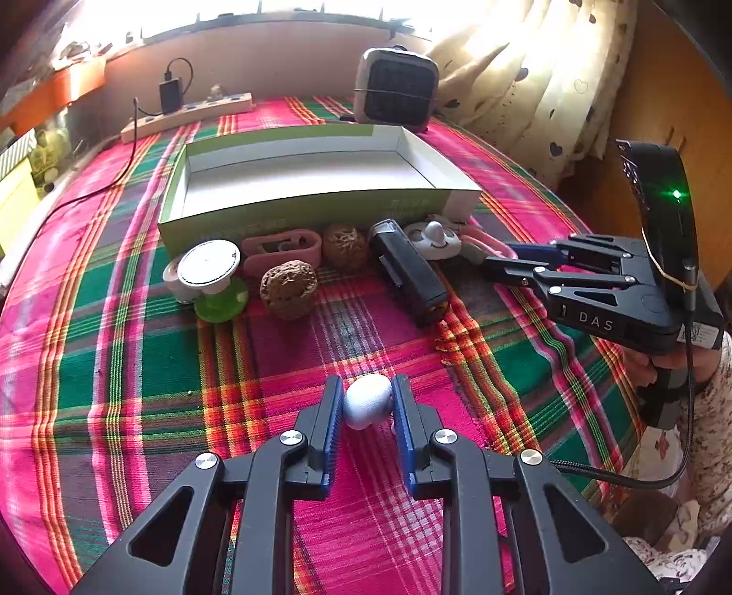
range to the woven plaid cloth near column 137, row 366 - 11.3 centimeters.
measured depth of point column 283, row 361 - 13.3 centimeters.
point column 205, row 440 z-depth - 10.2 centimeters.
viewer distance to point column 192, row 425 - 10.5 centimeters.
